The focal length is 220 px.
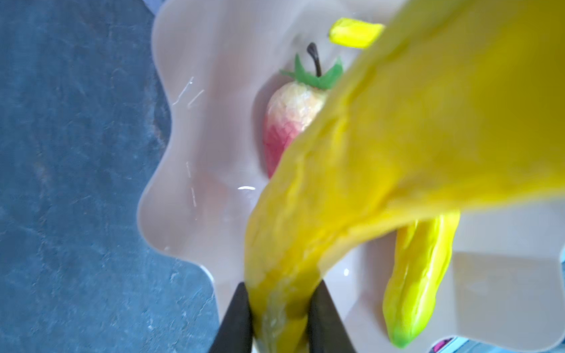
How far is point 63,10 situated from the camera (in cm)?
14.9

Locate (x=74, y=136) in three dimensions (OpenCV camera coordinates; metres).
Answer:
(-0.171, -0.031, 0.177)

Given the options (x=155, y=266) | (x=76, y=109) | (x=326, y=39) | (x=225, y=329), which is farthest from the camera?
(x=155, y=266)

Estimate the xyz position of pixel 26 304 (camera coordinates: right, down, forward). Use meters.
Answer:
(-0.274, 0.127, 0.234)

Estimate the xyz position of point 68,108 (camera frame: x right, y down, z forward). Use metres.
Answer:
(-0.170, -0.051, 0.170)

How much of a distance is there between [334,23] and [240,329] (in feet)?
0.467

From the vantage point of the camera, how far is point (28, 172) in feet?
0.615

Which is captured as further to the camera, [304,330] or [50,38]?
[50,38]

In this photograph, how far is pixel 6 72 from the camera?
0.533 ft

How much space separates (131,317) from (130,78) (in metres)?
0.223

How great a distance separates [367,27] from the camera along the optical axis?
0.402ft

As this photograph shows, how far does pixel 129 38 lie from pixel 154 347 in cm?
28.3

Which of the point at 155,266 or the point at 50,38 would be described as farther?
the point at 155,266

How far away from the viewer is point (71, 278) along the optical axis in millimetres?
221

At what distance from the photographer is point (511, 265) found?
13.6 centimetres

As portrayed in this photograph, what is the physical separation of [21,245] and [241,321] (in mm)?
278

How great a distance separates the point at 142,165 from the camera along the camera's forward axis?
182 mm

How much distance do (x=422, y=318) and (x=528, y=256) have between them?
0.212 ft

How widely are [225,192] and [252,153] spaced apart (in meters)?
0.032

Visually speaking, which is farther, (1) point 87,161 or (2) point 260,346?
(1) point 87,161

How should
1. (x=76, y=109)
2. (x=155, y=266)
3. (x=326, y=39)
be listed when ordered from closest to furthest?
(x=326, y=39) < (x=76, y=109) < (x=155, y=266)

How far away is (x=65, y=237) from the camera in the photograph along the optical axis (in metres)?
0.207

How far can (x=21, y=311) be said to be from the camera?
0.777ft
